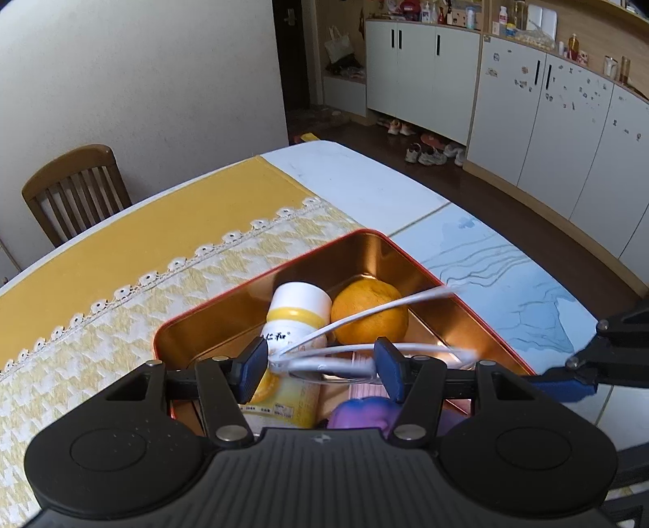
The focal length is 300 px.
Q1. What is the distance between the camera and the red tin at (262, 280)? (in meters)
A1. Approximately 0.210 meters.

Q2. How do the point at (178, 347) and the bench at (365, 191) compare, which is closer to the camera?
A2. The point at (178, 347).

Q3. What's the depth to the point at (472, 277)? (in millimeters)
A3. Approximately 276 millimeters.

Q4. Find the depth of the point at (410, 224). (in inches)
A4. Approximately 13.2 inches.

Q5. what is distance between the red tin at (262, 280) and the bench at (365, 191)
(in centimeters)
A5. Approximately 22.7 centimeters.

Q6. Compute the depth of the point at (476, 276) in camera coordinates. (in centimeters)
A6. Approximately 27.6 centimeters.

